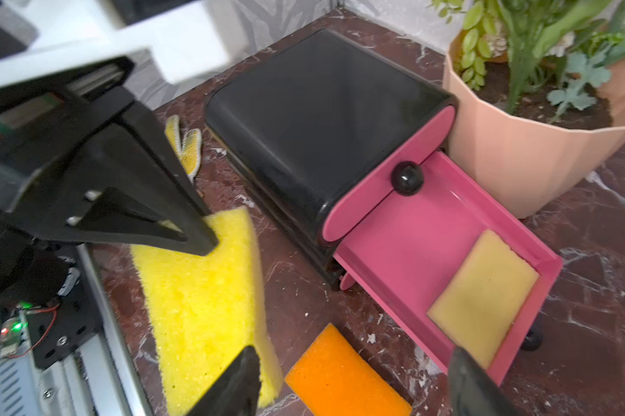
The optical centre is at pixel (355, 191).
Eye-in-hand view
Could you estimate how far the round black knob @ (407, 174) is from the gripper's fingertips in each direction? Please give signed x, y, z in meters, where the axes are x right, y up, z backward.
[0.049, 0.066, -0.159]

